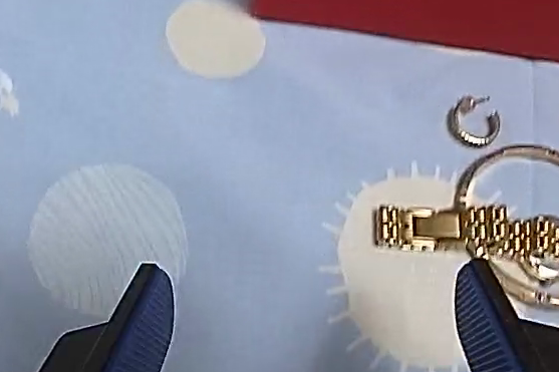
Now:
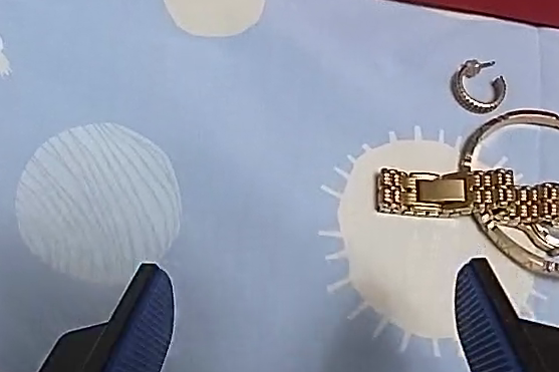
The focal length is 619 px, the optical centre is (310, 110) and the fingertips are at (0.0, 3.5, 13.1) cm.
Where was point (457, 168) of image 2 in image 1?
[453, 204]
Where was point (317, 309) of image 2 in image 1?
[316, 338]
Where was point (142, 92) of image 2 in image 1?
[147, 132]
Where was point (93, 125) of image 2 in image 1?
[102, 166]
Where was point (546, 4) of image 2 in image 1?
[540, 39]
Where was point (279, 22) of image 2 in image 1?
[280, 61]
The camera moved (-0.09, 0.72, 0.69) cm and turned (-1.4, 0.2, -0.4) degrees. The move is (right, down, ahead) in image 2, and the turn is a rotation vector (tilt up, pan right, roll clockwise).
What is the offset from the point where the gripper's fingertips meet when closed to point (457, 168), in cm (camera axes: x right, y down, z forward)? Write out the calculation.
In image 1: (453, 204)
Lens distortion: small
Corrected for the turn = (453, 204) rotated by (1.4, -0.2, 0.4) degrees = (450, 189)
Parallax in y = 189 - 168 = 21 px
Pixels from centre = 189 - 110 = 79 px
Depth = (focal length · move down - pixels from centre · move ahead) / parallax = (619 · 0.72 - 79 · 0.69) / 21 = (445.68 - 54.51) / 21 = 391.17 / 21 = 18.6 cm
Right of the camera = (x - centre x) · depth / focal length = (457 - 310) · 18.6 / 619 = 4.4 cm
Down from the camera = (y - centre y) · depth / focal length = (168 - 110) · 18.6 / 619 = 1.7 cm
Offset = (right, down, depth) - fingertips = (4.4, 1.7, 18.6) - (0.0, 3.5, 13.1) = (4.4, -1.8, 5.5) cm
If I closed now, would that point be between the fingertips? no
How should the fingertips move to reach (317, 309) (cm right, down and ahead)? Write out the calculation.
In image 1: (316, 338)
Lens distortion: too large to triangulate
Depth ≈ 15.3 cm
Right of the camera ≈ 0.2 cm
Down from the camera ≈ 5.1 cm
Offset = (right, down, depth) - fingertips = (0.2, 5.1, 15.3) - (0.0, 3.5, 13.1) = (0.2, 1.6, 2.2) cm
If I closed now, would that point be between the fingertips? no
